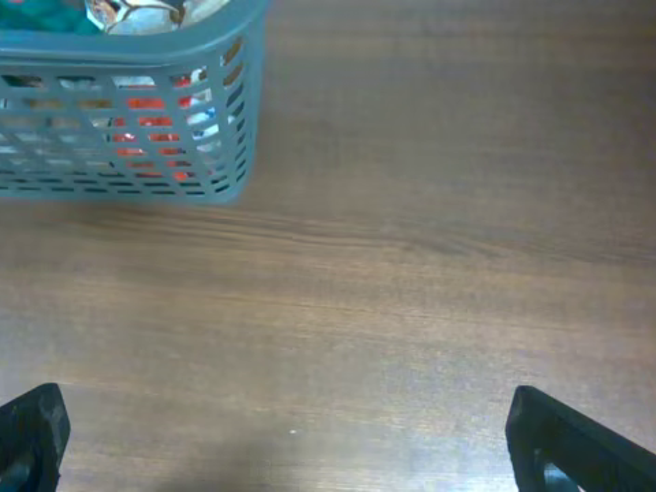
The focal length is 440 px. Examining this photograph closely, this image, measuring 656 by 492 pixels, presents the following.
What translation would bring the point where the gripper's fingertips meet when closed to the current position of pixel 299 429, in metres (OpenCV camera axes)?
(-0.019, 0.142, 0.330)

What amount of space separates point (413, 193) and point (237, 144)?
0.751ft

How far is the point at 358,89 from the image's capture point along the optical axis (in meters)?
0.570

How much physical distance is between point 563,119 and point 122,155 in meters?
0.512

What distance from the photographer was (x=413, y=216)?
51.0 cm

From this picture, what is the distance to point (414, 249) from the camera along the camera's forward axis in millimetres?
496

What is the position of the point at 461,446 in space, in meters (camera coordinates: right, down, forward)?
(0.124, 0.188, 0.428)

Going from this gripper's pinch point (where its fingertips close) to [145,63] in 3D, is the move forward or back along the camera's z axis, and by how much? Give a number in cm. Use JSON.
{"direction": "forward", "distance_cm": 13.4}

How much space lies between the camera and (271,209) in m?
0.504

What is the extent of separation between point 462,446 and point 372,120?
372 mm

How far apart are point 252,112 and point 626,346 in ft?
1.423

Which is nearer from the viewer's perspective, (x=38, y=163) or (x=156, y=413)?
(x=38, y=163)

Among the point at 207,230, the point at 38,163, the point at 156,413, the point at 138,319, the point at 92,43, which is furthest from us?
the point at 207,230

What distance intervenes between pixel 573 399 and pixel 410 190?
26.6cm

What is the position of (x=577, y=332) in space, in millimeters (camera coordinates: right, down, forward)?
(252, 88, 473)

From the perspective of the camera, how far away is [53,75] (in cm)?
24.6

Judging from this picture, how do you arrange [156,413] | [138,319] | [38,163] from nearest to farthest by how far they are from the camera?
[38,163] < [156,413] < [138,319]

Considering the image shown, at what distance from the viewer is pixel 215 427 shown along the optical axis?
420mm

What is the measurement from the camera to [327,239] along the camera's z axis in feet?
1.622

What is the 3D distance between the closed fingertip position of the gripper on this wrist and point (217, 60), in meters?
0.222

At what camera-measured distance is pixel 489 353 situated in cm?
46.1

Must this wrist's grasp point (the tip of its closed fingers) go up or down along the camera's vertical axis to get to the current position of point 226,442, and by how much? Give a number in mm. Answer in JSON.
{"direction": "down", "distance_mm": 153}

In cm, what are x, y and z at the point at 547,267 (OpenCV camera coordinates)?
(23.4, 2.3, 49.7)

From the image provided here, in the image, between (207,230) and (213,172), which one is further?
(207,230)

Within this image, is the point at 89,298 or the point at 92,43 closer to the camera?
the point at 92,43

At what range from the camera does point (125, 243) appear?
1.575 feet

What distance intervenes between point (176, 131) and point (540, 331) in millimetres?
400
